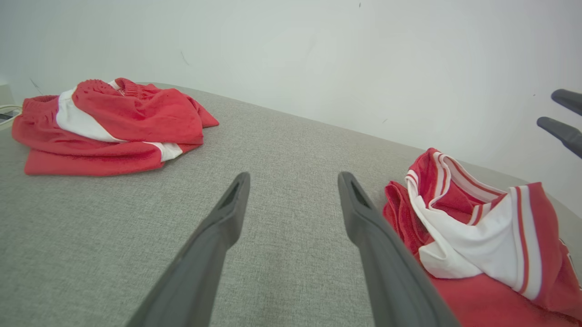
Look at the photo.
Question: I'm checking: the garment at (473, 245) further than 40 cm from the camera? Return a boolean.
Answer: False

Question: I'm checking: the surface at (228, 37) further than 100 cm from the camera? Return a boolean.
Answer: False

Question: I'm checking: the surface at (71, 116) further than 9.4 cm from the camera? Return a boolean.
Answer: True

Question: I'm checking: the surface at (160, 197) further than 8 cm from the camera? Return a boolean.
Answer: True

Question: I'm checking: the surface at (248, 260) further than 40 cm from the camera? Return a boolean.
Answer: False

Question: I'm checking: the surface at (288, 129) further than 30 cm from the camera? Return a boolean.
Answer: True

